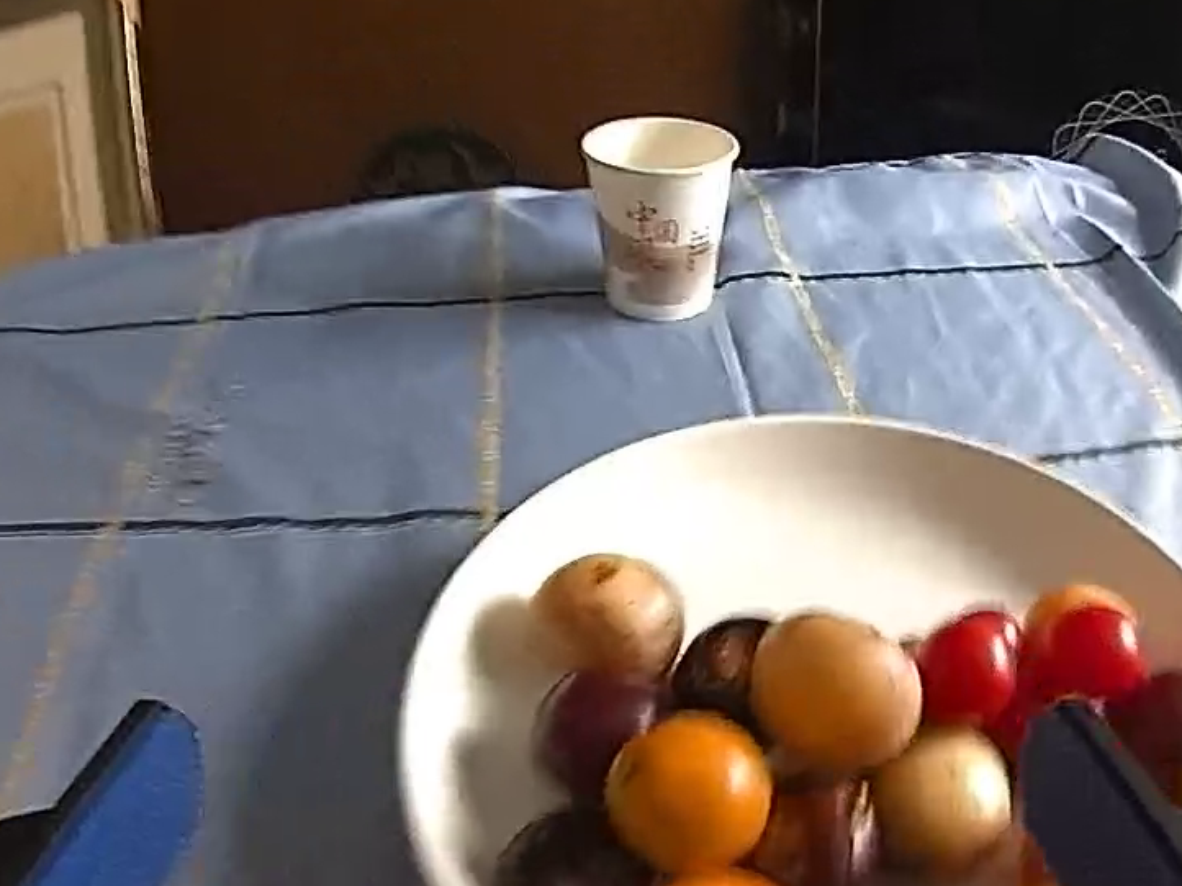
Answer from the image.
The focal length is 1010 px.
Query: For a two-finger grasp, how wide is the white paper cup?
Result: 2.5 inches
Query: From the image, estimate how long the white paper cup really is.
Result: 4.1 inches
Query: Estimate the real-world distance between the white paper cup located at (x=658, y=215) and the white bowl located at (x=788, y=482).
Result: 6.1 inches
